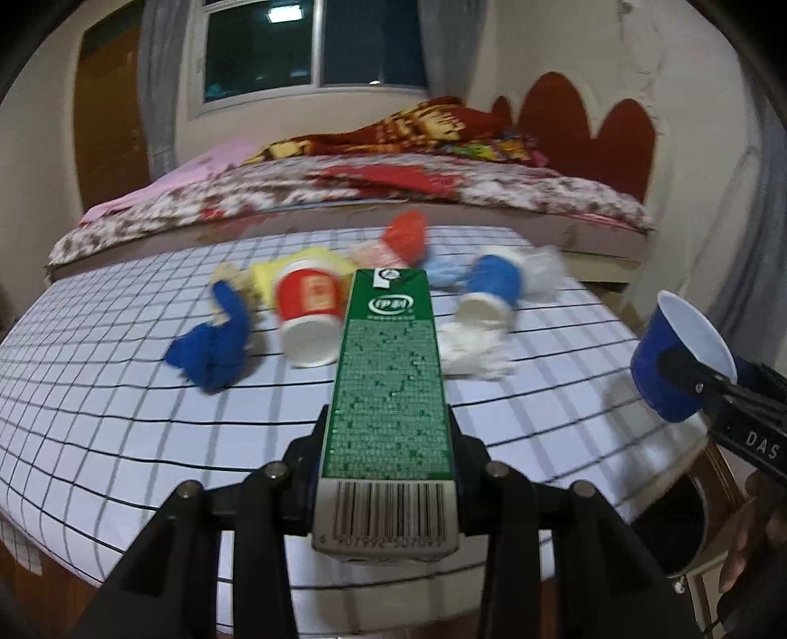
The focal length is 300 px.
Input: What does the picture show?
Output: A gripper holds a green and white carton above a table with a checked cover, with paper cups and crumpled items on it and a bed behind.
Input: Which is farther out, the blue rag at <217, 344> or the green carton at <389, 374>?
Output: blue rag
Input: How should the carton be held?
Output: Grip it gently by its sides so it doesn't get crushed.
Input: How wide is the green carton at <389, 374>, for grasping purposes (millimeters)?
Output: 37
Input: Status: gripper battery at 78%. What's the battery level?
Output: The gripper battery is at 78%.
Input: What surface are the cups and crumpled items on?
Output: A white table cover with dark grid lines
